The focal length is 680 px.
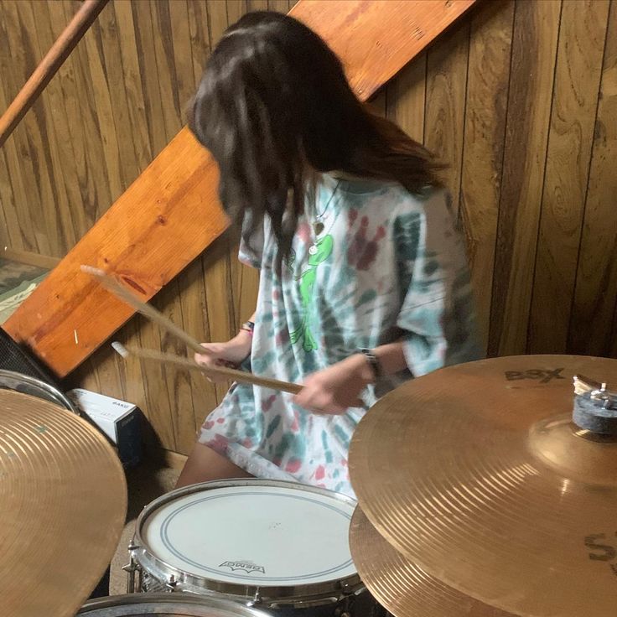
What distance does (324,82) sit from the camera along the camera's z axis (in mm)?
1002

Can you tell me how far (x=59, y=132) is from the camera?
1728 mm

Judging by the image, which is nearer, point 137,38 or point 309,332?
point 309,332

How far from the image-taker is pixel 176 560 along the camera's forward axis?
2.99ft

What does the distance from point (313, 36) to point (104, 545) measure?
0.77 meters

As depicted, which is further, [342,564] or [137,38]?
[137,38]

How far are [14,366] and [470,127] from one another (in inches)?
53.7

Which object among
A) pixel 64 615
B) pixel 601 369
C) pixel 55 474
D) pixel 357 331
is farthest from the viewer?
pixel 357 331

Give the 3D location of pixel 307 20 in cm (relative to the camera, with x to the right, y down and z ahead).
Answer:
(0, -53, 125)

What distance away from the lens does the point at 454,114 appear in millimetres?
1194

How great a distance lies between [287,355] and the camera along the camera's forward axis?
3.92 ft

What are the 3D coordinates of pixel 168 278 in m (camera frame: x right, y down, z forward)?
(-0.33, -0.07, 1.58)

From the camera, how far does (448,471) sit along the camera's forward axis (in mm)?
669

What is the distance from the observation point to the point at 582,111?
109 cm

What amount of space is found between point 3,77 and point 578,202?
147 cm

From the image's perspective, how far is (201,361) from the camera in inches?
47.8

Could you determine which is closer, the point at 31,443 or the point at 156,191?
the point at 31,443

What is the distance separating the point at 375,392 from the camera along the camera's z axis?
1.13m

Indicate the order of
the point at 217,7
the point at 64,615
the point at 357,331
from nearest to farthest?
the point at 64,615 → the point at 357,331 → the point at 217,7

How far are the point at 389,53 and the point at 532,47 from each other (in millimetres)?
241

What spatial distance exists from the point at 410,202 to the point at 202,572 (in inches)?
23.8

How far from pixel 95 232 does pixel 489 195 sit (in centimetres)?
94

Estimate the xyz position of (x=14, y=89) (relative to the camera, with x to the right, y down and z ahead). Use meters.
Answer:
(-0.77, -0.57, 1.77)
